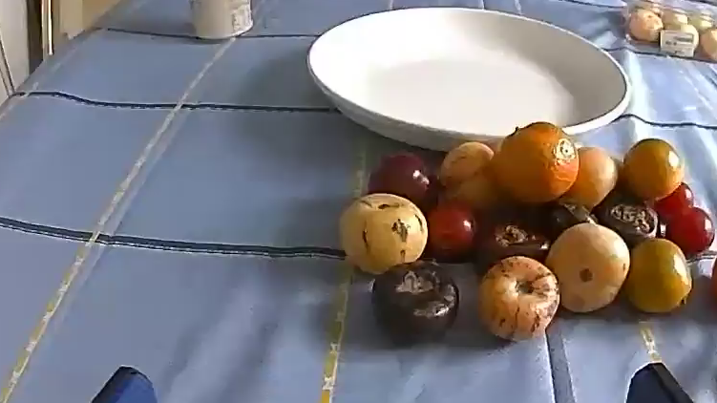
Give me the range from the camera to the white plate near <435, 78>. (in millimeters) 495 mm
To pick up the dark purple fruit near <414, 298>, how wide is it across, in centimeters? 4 cm
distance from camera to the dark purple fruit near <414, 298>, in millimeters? 268 mm
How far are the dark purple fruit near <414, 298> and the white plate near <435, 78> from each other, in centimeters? 27 cm
